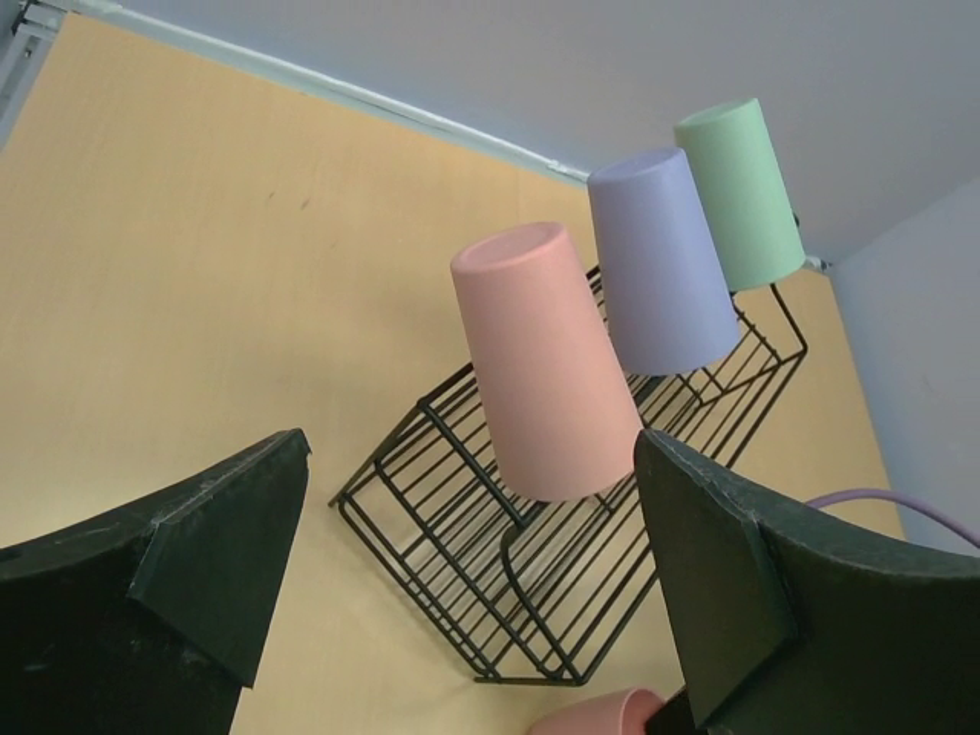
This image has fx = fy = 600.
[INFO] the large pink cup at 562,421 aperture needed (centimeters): 7.1
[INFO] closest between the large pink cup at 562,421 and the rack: large pink cup
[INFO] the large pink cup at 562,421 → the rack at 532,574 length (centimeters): 31.1
